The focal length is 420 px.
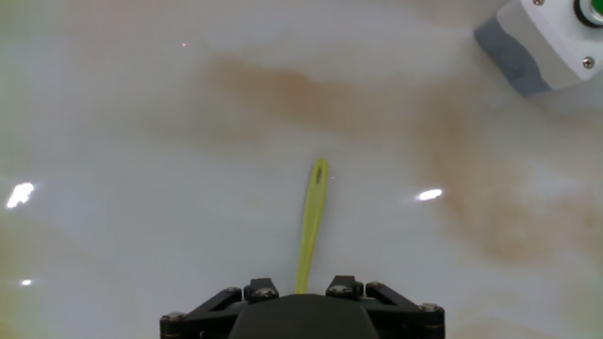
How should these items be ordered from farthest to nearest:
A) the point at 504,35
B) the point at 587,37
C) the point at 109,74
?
1. the point at 109,74
2. the point at 504,35
3. the point at 587,37

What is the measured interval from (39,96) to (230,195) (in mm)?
165

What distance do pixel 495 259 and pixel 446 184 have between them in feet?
0.24

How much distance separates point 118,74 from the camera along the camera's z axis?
33.1cm

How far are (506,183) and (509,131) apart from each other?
0.136ft

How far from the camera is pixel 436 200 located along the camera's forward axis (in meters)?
0.34

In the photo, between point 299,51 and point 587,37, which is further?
point 299,51

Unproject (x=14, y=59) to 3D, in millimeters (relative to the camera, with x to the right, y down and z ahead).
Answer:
(-224, -90, 328)

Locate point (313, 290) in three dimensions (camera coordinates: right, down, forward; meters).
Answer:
(0.006, 0.092, 0.339)

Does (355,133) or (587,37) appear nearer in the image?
(587,37)

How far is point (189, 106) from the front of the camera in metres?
0.33

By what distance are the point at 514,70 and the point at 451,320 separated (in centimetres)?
20.2

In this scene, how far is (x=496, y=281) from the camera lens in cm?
34.4

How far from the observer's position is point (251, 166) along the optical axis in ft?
1.10

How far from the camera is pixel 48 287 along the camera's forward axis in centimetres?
33.3

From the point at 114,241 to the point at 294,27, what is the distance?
0.717ft

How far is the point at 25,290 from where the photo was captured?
13.11 inches

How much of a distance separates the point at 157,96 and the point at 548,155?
31.4 cm

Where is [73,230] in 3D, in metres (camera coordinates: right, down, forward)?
(-0.180, 0.043, 0.333)

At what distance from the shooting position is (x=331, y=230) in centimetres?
33.9

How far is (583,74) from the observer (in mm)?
272

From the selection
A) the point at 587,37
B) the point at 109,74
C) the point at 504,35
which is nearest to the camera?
the point at 587,37
